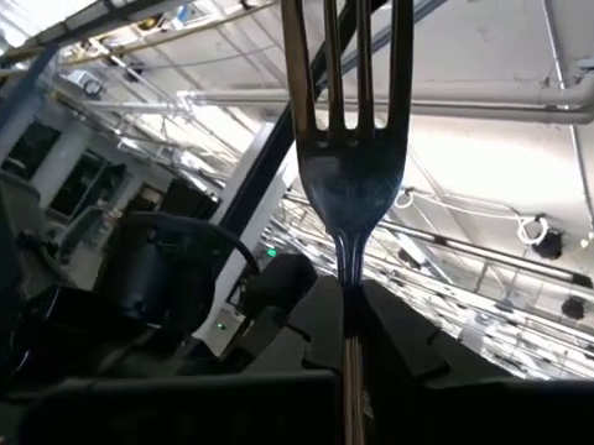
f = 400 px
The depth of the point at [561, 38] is 6 feet.
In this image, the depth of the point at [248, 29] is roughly 10 feet.
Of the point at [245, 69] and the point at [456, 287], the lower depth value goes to the point at [245, 69].
